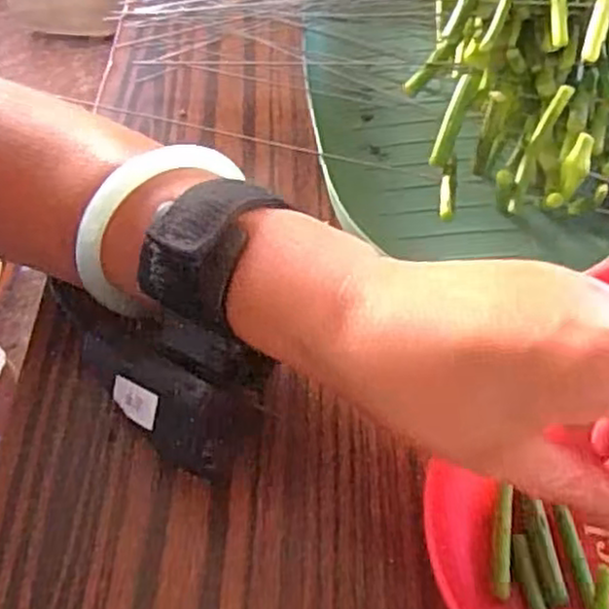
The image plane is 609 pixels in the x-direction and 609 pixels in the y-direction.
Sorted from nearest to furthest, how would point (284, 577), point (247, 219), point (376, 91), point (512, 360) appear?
1. point (512, 360)
2. point (247, 219)
3. point (284, 577)
4. point (376, 91)

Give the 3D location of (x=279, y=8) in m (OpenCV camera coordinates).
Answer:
(-0.013, -0.160, 0.368)

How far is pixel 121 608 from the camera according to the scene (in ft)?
0.860

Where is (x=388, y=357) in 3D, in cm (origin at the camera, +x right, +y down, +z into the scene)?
(2.4, 1.4, 20.7)

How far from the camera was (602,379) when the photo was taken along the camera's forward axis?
0.194 m

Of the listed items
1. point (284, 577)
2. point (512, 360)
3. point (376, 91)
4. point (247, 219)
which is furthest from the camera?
point (376, 91)

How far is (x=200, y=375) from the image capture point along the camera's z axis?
0.283 metres

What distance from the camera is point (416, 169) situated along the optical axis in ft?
1.168

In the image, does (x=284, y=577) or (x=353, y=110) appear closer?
(x=284, y=577)

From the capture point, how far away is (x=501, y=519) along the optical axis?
0.857 feet

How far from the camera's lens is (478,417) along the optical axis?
206 millimetres

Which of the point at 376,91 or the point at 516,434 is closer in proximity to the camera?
the point at 516,434

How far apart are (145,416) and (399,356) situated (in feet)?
0.328

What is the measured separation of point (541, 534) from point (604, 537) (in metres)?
0.025

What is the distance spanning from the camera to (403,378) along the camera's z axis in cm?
20.7

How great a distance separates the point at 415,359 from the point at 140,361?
0.125 meters

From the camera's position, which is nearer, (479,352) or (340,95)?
(479,352)

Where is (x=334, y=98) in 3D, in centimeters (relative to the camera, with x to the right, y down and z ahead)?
(1.7, -11.5, 38.4)

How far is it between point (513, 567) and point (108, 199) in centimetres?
18.7

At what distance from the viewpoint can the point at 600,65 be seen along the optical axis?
1.045 ft

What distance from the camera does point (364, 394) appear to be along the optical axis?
21.3 centimetres

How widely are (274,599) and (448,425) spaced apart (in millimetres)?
97

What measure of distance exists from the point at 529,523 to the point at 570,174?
0.140 metres
